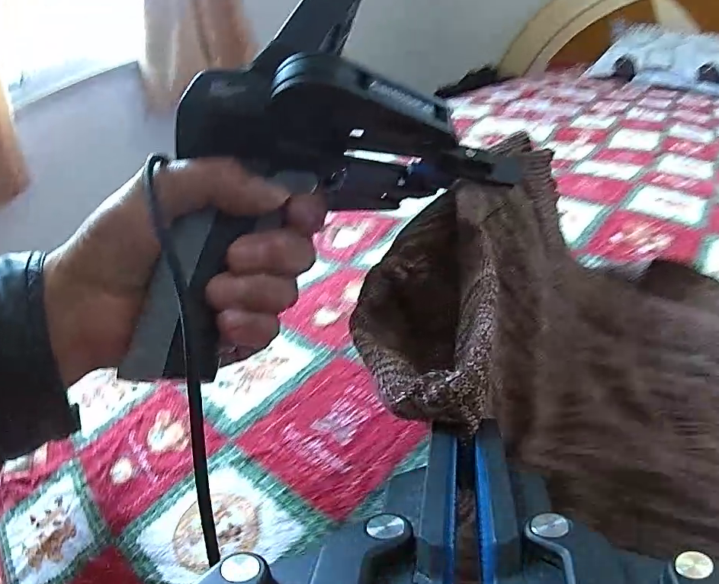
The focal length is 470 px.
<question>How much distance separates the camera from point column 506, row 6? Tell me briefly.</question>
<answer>1606 millimetres, roughly.</answer>
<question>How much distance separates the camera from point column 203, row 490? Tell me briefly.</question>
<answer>178 millimetres, roughly.</answer>
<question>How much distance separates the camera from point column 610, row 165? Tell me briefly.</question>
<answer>537 millimetres, roughly.</answer>
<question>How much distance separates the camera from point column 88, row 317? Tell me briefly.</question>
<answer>174 millimetres, roughly.</answer>
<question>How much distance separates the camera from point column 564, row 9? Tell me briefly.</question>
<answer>1419 millimetres, roughly.</answer>
